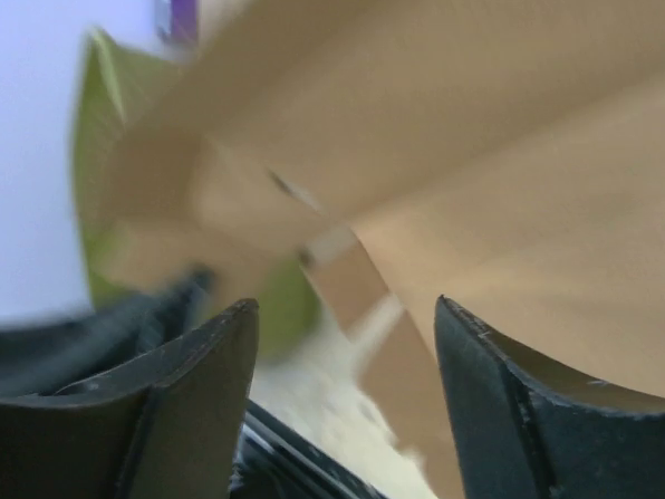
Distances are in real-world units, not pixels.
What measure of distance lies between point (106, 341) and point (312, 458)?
1.068ft

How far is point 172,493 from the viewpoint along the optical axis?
0.080m

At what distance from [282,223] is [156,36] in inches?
23.24

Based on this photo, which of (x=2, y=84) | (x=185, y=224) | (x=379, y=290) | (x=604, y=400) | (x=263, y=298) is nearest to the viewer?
(x=604, y=400)

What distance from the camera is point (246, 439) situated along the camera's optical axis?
589mm

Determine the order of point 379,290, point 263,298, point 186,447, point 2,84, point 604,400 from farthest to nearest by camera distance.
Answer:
point 2,84, point 263,298, point 379,290, point 186,447, point 604,400

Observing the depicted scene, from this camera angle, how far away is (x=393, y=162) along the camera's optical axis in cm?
20.1

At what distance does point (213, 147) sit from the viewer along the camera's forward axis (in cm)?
19.2

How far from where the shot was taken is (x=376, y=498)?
40.0 cm

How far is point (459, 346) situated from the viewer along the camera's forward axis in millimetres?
115

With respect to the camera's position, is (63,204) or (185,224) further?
(63,204)

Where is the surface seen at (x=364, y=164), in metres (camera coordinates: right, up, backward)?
(0.015, 0.039, -0.202)

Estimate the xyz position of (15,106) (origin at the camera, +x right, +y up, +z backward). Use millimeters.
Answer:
(-414, 186, -583)

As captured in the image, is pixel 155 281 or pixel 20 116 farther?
pixel 20 116

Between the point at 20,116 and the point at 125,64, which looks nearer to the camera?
the point at 125,64

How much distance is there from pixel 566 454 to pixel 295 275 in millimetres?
383

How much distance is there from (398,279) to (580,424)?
7.86 inches

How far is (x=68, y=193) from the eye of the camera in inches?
24.79

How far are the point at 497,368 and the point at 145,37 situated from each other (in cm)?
74.7

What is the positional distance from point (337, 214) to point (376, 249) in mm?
32

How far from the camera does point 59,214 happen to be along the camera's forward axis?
24.63 inches

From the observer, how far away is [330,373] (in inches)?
17.47

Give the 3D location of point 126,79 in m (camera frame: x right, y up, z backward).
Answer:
(-0.189, 0.156, -0.408)
